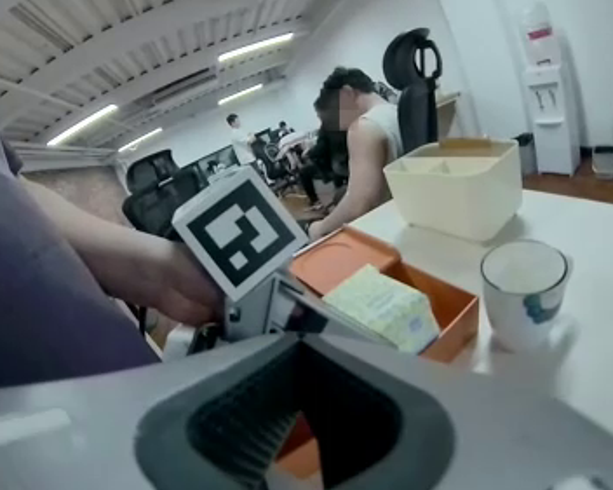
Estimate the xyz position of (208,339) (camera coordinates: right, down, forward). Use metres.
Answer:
(-0.072, 0.071, 0.187)

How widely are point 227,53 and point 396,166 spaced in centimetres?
478.0

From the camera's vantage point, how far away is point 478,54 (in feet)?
6.07

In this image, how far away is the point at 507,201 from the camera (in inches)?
13.63

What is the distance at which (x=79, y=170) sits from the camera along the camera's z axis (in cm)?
440.3

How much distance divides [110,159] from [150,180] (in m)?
4.77

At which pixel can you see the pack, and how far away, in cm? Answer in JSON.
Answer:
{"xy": [382, 302], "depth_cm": 21.9}

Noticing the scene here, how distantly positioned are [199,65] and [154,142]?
1890mm

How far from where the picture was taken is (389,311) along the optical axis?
0.21 metres

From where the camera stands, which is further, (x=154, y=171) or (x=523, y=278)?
(x=154, y=171)

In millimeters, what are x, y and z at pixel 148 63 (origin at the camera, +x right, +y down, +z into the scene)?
(-2626, -2895, 3329)

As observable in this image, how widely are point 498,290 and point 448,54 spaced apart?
3182 millimetres

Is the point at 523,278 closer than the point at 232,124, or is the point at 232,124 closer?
the point at 523,278

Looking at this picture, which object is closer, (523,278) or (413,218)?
(523,278)

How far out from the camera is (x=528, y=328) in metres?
0.20

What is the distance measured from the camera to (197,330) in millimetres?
195

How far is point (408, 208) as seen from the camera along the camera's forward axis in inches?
18.76

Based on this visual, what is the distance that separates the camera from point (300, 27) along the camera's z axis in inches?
149.70
